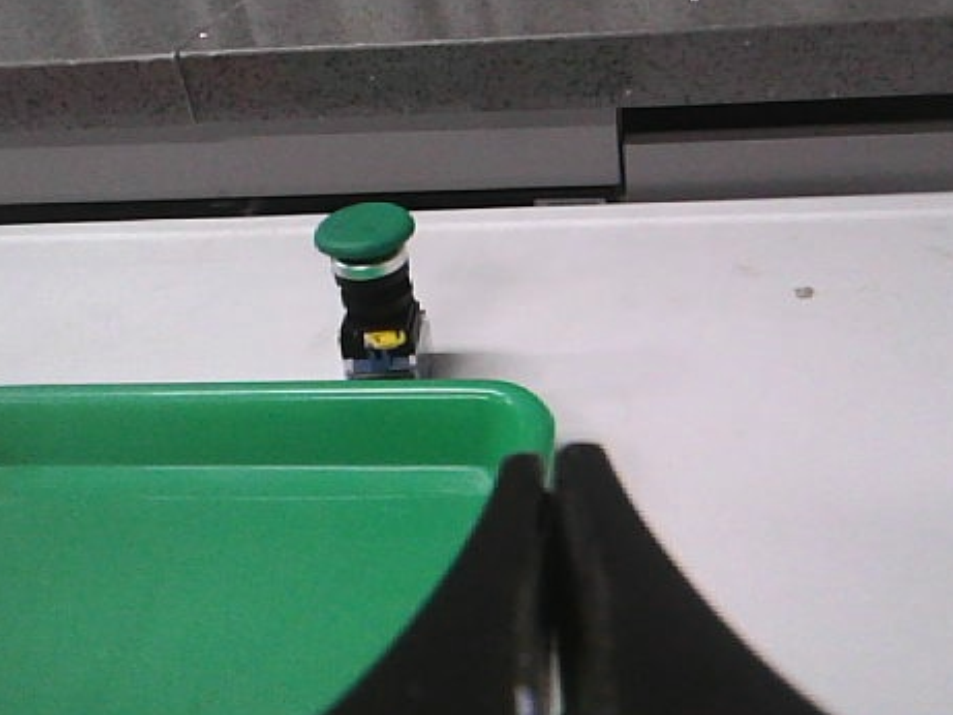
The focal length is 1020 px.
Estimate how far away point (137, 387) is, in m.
0.399
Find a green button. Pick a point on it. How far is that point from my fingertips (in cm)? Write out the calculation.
Where the fingertips would meet: pixel (569, 527), depth ~ 11.7 cm
Green button: pixel (364, 232), depth ~ 38.8 cm
Ahead = object depth - fingertip depth = 38.8 - 11.7 = 27.1 cm
Right of the fingertips ~ -7.1 cm
Down from the fingertips ~ -3.8 cm
Total distance = sqrt(ahead**2 + right**2 + down**2) = sqrt(27.1**2 + (-7.1)**2 + (-3.8)**2) = 28.3 cm
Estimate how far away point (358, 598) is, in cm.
33.1
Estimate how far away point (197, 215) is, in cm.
59.8
